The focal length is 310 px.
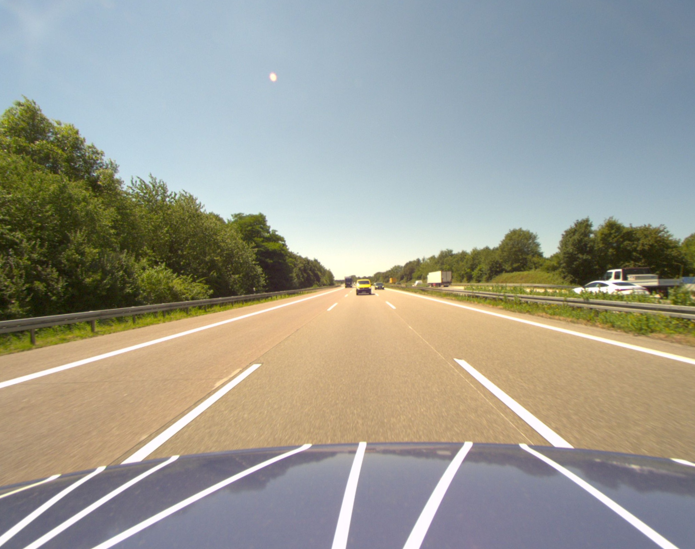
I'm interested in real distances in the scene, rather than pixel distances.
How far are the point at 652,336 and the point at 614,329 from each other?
0.95 metres

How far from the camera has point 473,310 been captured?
15.9 meters

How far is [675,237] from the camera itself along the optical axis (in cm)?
4802

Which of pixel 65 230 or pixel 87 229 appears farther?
pixel 87 229

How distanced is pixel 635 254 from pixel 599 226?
9.89 meters

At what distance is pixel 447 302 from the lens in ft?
72.1

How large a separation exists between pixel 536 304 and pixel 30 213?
85.3ft

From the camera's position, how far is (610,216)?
166 feet

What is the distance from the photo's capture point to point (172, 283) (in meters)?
23.0

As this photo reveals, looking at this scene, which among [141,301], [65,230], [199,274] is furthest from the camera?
[199,274]

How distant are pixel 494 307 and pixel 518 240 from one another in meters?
61.2

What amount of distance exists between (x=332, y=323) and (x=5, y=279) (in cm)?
1439

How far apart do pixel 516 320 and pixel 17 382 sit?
1378 centimetres

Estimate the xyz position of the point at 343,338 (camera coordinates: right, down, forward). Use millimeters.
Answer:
(-109, 1907, 9264)

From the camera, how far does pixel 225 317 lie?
1641 cm

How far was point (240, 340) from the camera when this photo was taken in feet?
31.0

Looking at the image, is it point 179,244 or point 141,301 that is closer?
point 141,301

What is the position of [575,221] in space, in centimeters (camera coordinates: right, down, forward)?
(4159, -956, 5520)

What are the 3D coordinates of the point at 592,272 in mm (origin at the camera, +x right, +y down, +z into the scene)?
(42382, -214, 51674)

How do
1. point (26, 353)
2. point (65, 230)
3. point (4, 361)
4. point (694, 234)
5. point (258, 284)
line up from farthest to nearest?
point (694, 234) > point (258, 284) > point (65, 230) > point (26, 353) > point (4, 361)

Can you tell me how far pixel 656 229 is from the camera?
1868 inches

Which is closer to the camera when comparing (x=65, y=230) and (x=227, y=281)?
(x=65, y=230)

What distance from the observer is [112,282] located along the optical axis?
1793 cm
